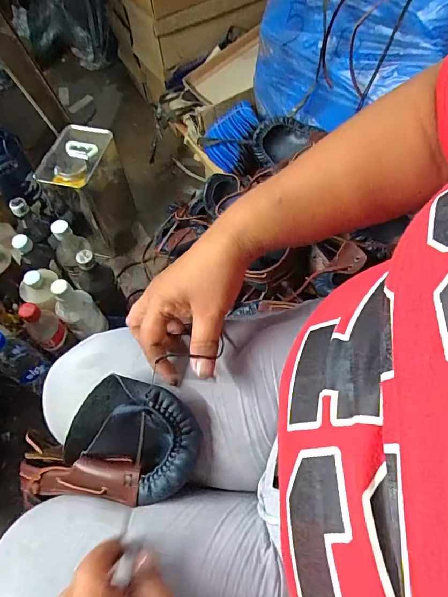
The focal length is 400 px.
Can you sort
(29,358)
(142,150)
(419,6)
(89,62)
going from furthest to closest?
(89,62)
(142,150)
(29,358)
(419,6)

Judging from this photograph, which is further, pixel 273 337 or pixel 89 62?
pixel 89 62

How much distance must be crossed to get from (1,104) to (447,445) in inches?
60.76

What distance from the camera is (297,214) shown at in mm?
308

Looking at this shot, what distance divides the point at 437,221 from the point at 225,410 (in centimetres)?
22.7

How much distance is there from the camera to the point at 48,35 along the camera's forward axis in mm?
1210

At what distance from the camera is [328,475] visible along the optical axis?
204 mm

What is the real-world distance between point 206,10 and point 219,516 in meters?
0.939

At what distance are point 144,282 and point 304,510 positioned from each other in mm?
732

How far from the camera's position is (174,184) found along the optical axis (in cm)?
102.9

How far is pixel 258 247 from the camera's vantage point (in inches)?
12.45

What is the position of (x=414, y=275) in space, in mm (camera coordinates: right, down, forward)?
(83, -10, 175)

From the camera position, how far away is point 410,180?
0.975 feet

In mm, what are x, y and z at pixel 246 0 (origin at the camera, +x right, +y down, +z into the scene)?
(51, -669, 902)

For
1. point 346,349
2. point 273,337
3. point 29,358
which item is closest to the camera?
point 346,349

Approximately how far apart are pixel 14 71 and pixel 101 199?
0.996 feet

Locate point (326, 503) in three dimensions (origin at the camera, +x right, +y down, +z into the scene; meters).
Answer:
(0.051, 0.102, 0.200)

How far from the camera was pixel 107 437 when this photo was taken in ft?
1.075

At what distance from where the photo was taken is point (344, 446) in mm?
200

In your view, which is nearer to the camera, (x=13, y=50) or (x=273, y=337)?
(x=273, y=337)

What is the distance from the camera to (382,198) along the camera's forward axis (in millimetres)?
305

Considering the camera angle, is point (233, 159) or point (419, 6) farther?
point (233, 159)

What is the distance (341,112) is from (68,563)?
24.49 inches
